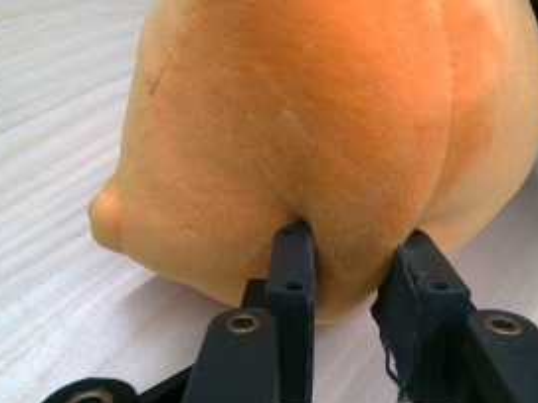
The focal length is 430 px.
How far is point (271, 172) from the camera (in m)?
0.090
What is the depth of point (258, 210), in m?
0.095
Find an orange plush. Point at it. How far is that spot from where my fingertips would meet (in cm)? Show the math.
Where the fingertips would meet: pixel (347, 265), depth: about 11.4 cm
Orange plush: pixel (341, 113), depth: about 9.5 cm
Ahead = object depth - fingertip depth = 9.5 - 11.4 = -1.9 cm
Right of the fingertips: about -0.3 cm
Down from the fingertips: about -3.5 cm
Straight-line distance = sqrt(ahead^2 + right^2 + down^2) = sqrt((-1.9)^2 + (-0.3)^2 + (-3.5)^2) = 4.0 cm
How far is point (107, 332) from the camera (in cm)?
14.2
